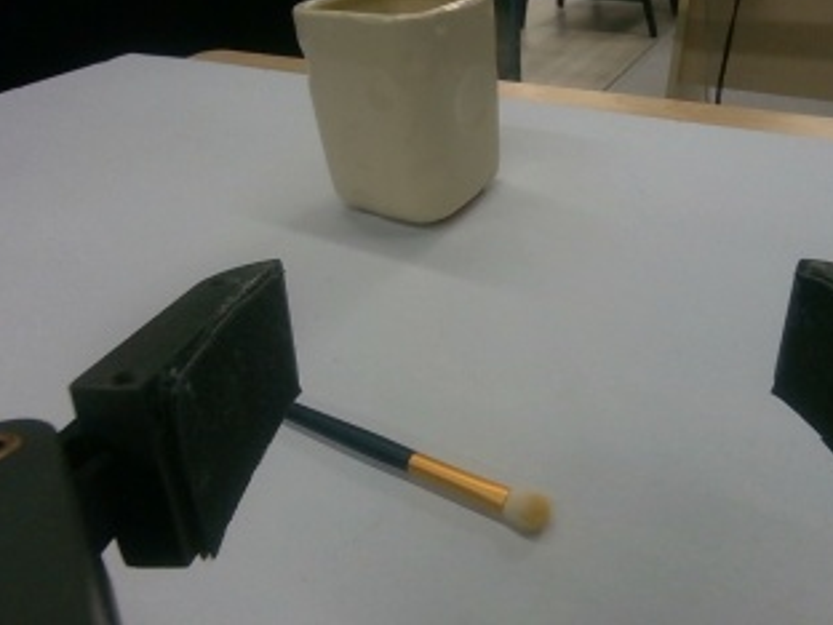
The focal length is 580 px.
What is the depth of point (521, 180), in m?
0.36
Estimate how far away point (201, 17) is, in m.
1.31
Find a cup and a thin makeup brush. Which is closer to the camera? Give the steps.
Cup: pixel (396, 38), depth ≈ 25.6 cm
Thin makeup brush: pixel (521, 508), depth ≈ 17.7 cm
Compare the depths: 17.7 < 25.6
Closer: thin makeup brush
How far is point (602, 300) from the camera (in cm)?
26.4
